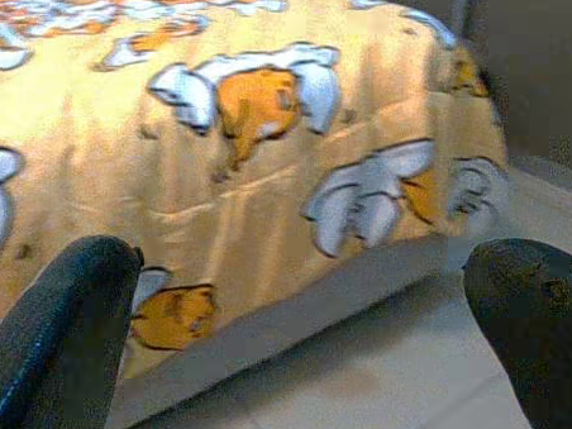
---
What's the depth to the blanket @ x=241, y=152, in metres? Close to 0.732 m.
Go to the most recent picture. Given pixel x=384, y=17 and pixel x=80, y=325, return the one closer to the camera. Going with pixel x=80, y=325.
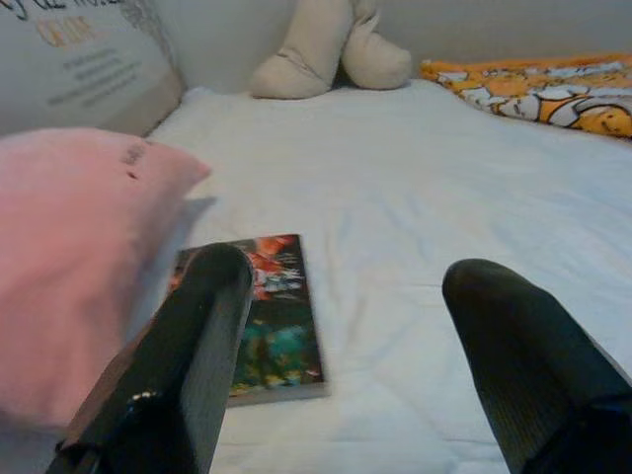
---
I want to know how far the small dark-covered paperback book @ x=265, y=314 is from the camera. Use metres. Maybe 0.374 m.
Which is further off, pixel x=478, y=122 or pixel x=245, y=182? Farther: pixel x=478, y=122
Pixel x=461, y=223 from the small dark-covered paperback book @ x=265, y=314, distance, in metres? Approximately 0.280 m.
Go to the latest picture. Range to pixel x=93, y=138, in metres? Somewhere near 0.438 m.
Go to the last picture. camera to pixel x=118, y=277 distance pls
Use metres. I'd estimate 0.316 m.
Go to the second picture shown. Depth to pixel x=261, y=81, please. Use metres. About 1.138 m from the camera.
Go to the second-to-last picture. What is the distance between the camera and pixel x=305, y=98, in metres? The camera is 0.782 m from pixel x=305, y=98.
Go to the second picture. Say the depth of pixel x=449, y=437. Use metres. About 0.292 m from the camera.
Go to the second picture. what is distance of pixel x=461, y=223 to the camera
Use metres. It's about 0.508 m away.
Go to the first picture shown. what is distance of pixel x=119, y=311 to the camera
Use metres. About 0.090 m.
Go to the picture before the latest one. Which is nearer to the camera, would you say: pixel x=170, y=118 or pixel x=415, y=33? Pixel x=170, y=118.
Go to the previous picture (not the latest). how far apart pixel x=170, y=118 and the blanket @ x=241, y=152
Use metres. Around 0.110 m, point to point.
